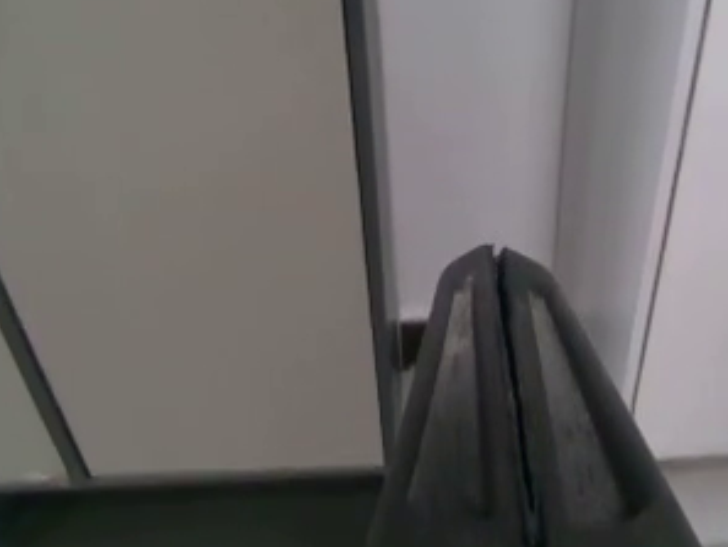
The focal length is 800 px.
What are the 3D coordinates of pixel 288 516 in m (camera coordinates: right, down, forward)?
(-0.074, 0.239, 0.789)

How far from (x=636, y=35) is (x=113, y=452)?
51.3cm

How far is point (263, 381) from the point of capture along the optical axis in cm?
62.0

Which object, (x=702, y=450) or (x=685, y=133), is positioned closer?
(x=685, y=133)

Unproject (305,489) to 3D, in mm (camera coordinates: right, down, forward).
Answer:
(-58, 217, 804)

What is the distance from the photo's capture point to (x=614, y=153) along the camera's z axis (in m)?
0.607

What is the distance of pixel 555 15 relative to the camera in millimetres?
730

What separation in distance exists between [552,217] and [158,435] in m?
0.458

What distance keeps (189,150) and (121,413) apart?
245 mm

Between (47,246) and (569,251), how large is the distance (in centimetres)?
47.7

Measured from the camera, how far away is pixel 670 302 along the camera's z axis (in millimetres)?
571

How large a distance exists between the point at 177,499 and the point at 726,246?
57.1 centimetres

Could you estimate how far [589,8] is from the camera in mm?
654

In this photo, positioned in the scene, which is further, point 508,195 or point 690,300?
point 508,195

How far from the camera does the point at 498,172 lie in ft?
2.717

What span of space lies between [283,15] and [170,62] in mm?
71

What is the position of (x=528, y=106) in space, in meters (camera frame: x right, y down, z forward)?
(0.161, -0.163, 0.783)

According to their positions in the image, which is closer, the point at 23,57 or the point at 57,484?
the point at 23,57

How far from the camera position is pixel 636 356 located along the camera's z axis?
603 mm

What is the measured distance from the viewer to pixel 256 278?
56.3 cm

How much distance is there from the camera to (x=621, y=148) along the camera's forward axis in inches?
22.98
